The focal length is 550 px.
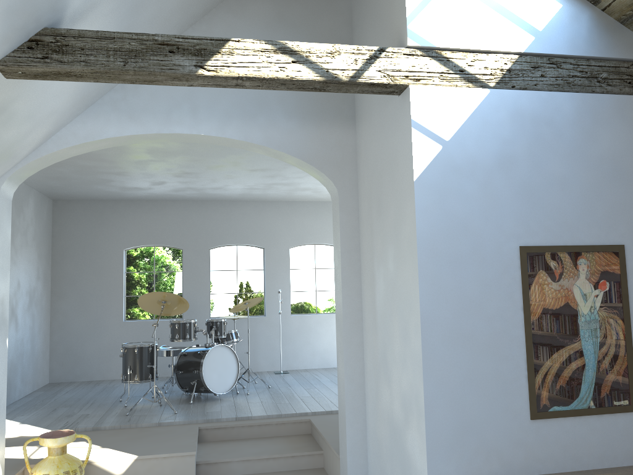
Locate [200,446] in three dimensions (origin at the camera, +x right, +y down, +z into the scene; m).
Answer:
(-1.17, 2.11, 5.52)

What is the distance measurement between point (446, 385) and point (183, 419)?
11.9ft

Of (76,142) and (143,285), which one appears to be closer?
(76,142)

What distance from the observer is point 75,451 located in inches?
193

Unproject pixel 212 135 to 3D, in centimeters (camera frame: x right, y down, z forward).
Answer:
(-84, -82, 439)

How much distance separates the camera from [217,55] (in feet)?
10.5

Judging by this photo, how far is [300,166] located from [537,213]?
202 cm

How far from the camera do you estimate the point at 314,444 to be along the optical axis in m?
5.49

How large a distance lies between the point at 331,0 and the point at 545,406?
11.7 ft

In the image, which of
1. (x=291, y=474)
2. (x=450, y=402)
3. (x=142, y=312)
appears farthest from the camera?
(x=142, y=312)

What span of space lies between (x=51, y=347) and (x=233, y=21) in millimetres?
6558

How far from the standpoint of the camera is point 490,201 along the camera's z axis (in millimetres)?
3394

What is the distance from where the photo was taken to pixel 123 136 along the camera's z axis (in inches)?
168

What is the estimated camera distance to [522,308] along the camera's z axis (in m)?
3.36

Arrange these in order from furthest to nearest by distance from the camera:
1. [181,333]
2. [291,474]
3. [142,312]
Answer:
[142,312] > [181,333] > [291,474]

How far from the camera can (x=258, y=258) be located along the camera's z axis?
31.6ft

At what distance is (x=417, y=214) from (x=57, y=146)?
9.09 feet

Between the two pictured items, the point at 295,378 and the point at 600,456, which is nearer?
the point at 600,456

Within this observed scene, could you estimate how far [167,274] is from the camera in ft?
30.5

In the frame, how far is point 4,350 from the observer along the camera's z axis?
413 centimetres

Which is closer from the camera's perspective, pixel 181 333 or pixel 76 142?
pixel 76 142

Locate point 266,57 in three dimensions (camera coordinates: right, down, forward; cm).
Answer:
(-30, -106, 323)

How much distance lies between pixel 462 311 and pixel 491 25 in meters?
1.84
